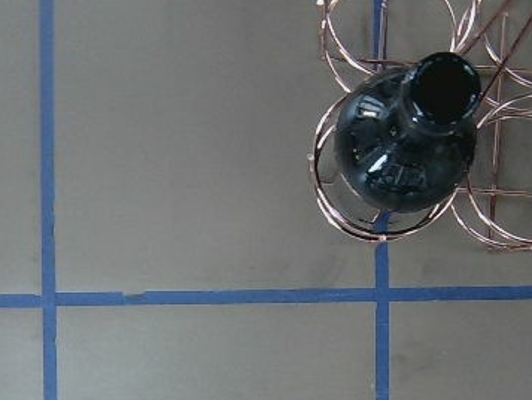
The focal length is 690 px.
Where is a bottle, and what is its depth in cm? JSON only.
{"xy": [429, 127], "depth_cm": 25.1}
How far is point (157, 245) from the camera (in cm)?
50.0
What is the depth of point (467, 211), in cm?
49.5
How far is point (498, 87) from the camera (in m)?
0.490
